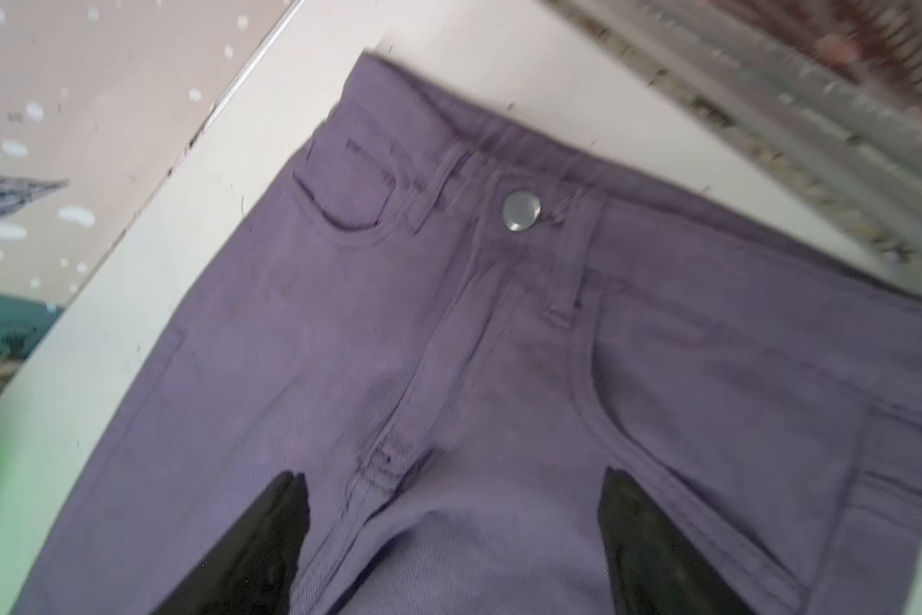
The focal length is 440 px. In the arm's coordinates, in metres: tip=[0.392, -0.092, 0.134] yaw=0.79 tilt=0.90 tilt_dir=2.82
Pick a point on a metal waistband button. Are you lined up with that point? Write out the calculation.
Metal waistband button: pixel (522, 210)
Where the gripper would land if lowered straight down: (569, 445)
Gap right in the picture: about -0.011 m
Gap up in the picture: about 0.095 m
Picture right, in the arm's axes = (cos(yaw), sin(yaw)) = (cos(0.79), sin(0.79)) = (0.704, 0.710)
Picture up, in the arm's axes = (-sin(yaw), cos(yaw)) = (-0.710, 0.704)
Move = gap right * picture right + gap up * picture up = -0.011 * (0.704, 0.710) + 0.095 * (-0.710, 0.704) = (-0.075, 0.059) m
New position = tip + move = (0.392, -0.092) + (-0.075, 0.059) = (0.317, -0.033) m
Length of the move = sqrt((-0.075)^2 + 0.059^2) = 0.095 m
Lined up (within 0.02 m)? 0.095 >= 0.02, so no
